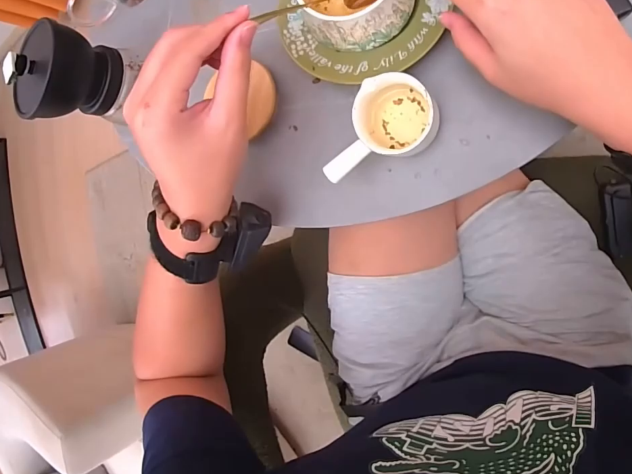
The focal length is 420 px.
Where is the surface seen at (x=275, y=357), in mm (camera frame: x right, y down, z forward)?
(-135, 362, 1221)

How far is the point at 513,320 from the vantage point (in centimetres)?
43.8

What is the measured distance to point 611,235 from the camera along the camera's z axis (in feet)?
1.563

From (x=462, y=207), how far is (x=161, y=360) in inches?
15.06

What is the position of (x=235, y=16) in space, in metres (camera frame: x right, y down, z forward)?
(-0.057, -0.132, 0.229)

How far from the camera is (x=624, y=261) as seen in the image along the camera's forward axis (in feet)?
1.549

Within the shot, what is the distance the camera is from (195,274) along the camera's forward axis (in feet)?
1.065

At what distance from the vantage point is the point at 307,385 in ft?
3.976

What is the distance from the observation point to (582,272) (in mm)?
441

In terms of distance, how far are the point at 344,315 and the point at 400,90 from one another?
273 millimetres

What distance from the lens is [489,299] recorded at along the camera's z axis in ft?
1.497

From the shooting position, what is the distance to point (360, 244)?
17.76 inches

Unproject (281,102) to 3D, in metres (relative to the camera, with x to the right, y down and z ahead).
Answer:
(-0.037, -0.128, 0.389)

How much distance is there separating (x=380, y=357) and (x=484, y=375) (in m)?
0.129

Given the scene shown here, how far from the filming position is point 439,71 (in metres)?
0.319

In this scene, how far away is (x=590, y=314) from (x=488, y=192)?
20.3 centimetres
